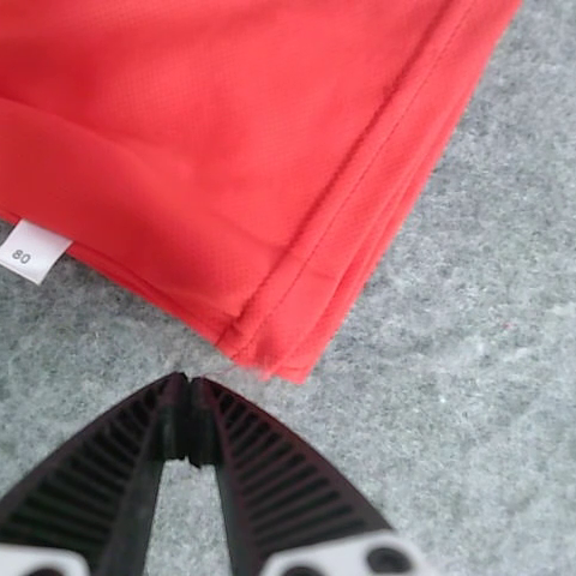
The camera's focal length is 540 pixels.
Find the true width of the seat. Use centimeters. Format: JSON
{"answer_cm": null}
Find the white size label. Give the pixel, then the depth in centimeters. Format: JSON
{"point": [30, 249], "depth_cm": 16.4}
